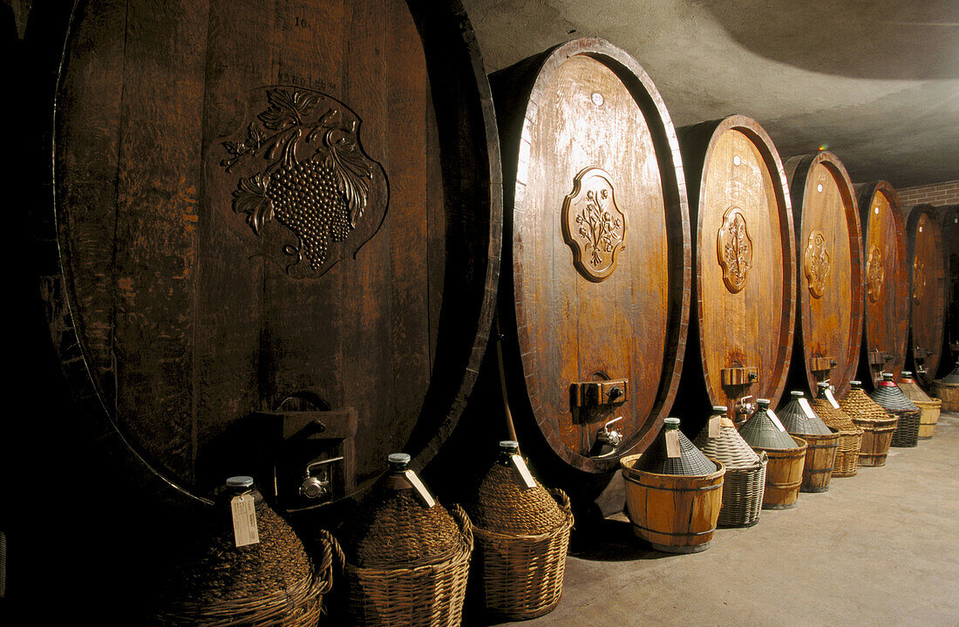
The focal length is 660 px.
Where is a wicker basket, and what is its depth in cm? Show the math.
Position in the image: (521, 568)
Opposite edges: (485, 611), (572, 510)
Span in pixels = sqrt((572 - 485)**2 + (611 - 510)**2) = 133 px
Physical span ~ 56.4 cm
Depth = focal length * physical span / span in pixels = 660 * 56.4 / 133 = 279.9 cm
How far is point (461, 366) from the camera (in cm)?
264.6
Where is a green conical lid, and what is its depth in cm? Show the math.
Position in the image: (765, 430)
Opposite edges: (750, 416), (794, 447)
Span in pixels = sqrt((794 - 750)**2 + (447 - 416)**2) = 54 px
Physical span ~ 34.7 cm
Depth = focal length * physical span / span in pixels = 660 * 34.7 / 54 = 424.1 cm
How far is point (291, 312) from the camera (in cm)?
236.0
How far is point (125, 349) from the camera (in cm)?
205.9
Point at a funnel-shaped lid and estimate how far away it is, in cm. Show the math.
Position in the image: (674, 446)
Opposite edges: (649, 447), (716, 465)
Span in pixels = sqrt((716 - 649)**2 + (465 - 447)**2) = 69 px
Physical span ~ 35.6 cm
Depth = focal length * physical span / span in pixels = 660 * 35.6 / 69 = 340.5 cm
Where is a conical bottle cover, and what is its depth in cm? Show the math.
Position in the image: (398, 524)
Opposite edges: (350, 517), (459, 537)
Span in pixels = sqrt((459 - 350)**2 + (537 - 517)**2) = 111 px
Physical span ~ 40.5 cm
Depth = focal length * physical span / span in pixels = 660 * 40.5 / 111 = 240.8 cm
